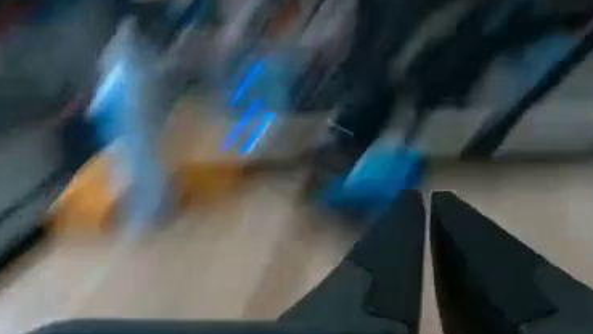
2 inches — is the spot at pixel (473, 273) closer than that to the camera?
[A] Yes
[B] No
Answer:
[B] No
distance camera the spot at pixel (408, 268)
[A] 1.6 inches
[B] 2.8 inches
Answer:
[B] 2.8 inches
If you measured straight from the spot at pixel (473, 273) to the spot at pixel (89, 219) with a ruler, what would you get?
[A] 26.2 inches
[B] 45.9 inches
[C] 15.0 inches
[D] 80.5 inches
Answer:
[A] 26.2 inches
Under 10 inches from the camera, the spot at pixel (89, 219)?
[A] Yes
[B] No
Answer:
[B] No
